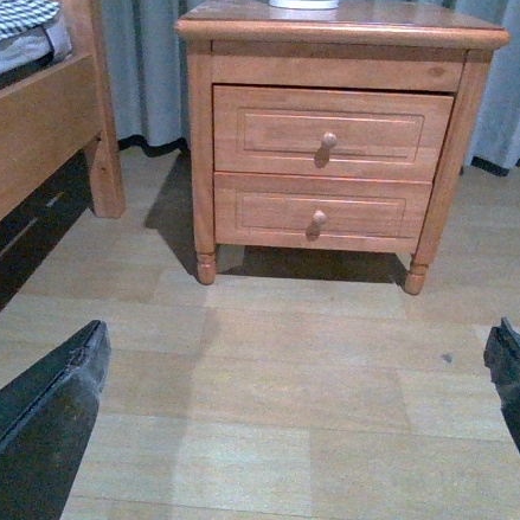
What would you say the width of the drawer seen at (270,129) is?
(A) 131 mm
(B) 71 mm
(A)
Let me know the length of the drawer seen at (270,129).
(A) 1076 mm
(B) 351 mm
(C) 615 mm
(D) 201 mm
(B)
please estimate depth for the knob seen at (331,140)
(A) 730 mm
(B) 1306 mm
(A)
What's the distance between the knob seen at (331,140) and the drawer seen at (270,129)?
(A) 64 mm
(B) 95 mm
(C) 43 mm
(B)
